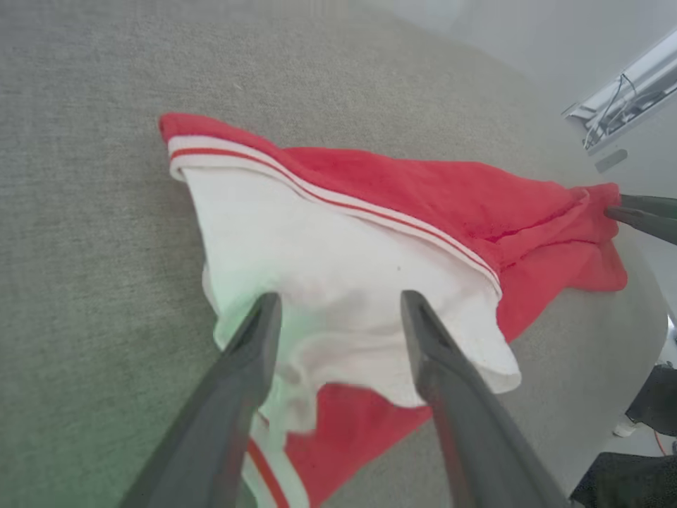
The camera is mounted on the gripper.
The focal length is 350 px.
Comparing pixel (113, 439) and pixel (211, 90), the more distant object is pixel (211, 90).
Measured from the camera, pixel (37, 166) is 14.3 centimetres away.
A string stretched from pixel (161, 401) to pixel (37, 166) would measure 11.0 centimetres.
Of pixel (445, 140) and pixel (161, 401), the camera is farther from pixel (445, 140).
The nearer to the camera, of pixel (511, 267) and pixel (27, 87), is pixel (27, 87).
